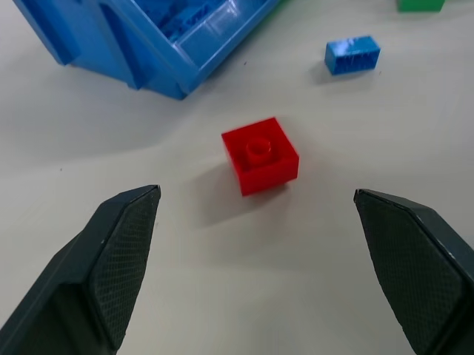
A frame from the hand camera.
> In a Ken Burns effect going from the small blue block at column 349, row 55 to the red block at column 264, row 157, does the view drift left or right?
left
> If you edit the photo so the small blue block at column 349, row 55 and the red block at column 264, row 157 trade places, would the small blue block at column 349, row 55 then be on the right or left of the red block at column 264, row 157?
left
